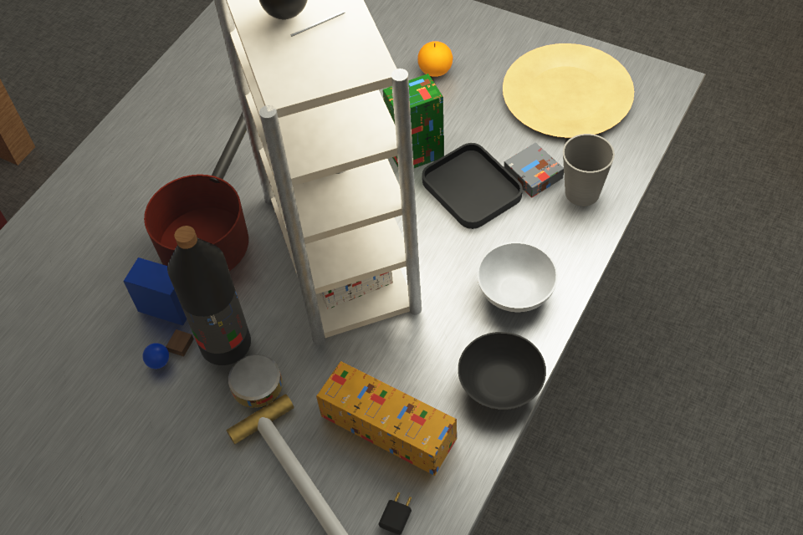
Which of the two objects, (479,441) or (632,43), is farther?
(632,43)

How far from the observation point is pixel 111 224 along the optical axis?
6.206ft

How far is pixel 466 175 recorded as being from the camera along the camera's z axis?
1.914 m

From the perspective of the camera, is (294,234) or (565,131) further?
(565,131)

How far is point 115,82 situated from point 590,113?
1854mm

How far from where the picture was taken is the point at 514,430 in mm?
1614

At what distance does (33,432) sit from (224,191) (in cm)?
52.7

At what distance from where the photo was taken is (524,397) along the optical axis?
1.631 m

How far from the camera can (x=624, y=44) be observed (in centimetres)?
327.1

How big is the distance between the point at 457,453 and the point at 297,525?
27.1cm

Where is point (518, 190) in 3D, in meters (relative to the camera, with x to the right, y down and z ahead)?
(0.217, -0.144, 1.887)

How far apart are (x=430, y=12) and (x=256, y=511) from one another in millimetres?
1145

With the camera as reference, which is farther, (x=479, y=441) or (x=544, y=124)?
(x=544, y=124)

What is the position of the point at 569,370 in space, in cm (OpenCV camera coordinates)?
(43.0, 26.5, 260.7)

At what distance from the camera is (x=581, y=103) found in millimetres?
2003

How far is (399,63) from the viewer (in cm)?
209.7

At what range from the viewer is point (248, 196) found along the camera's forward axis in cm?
191.5
